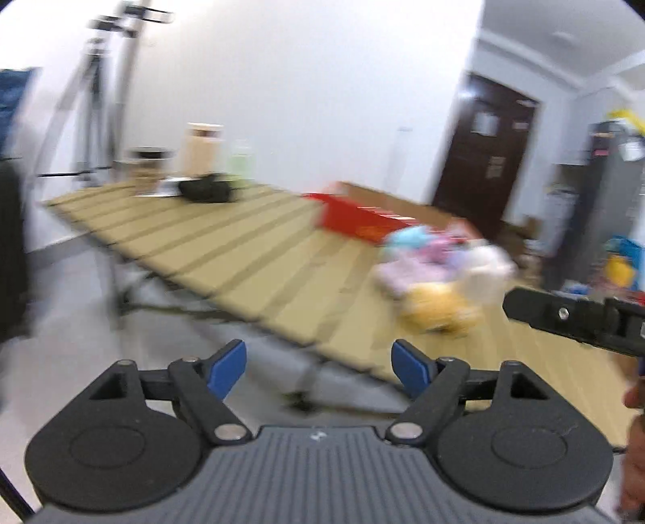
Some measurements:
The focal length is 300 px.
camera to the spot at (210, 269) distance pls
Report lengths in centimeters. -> 35.2 centimeters
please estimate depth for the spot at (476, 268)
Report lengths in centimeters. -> 30.5 centimeters
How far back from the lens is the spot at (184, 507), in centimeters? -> 3.6 centimeters
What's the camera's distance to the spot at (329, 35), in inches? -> 58.7 inches
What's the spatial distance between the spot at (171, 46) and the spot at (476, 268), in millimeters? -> 2896 millimeters
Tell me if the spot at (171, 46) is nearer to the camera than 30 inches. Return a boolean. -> false
